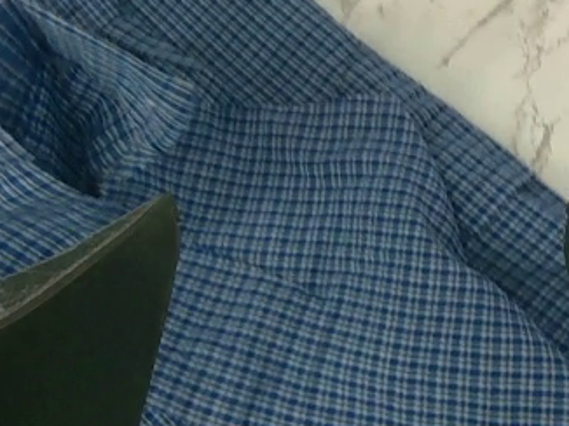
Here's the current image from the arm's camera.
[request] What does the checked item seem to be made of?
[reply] It seems to be made of thin woven fabric, perhaps cotton.
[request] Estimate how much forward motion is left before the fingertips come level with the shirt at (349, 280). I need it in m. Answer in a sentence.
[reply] The fingertips would come level with the shirt at (349, 280) after a forward move of 0.083 meters.
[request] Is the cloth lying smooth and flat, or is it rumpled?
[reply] Rumpled, with loose folds
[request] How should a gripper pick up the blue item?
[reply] Pinch a raised fold and lift gently
